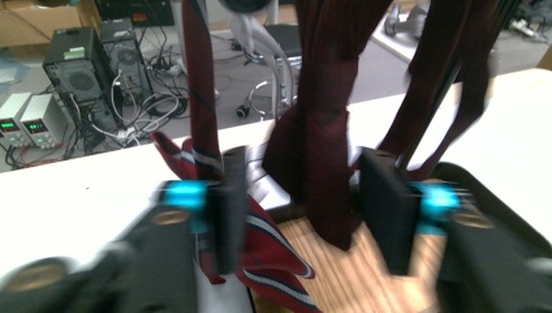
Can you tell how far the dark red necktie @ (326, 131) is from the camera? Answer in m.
That's 0.091 m.
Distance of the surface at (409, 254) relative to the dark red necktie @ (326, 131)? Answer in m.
0.043 m
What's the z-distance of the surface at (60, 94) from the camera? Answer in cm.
Depth: 114.3 cm.
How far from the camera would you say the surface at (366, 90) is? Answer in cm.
About 164.8 cm.
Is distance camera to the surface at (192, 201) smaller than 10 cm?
yes
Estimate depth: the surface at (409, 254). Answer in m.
Roughly 0.079 m from the viewpoint.
